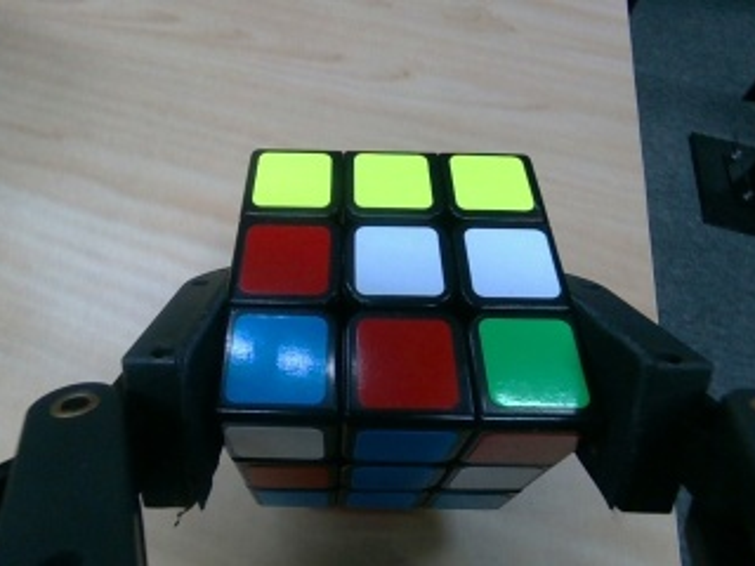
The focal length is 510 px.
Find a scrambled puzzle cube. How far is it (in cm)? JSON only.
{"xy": [404, 390], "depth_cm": 7.1}
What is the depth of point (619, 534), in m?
0.13
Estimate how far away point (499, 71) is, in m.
0.24
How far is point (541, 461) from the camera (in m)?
0.08
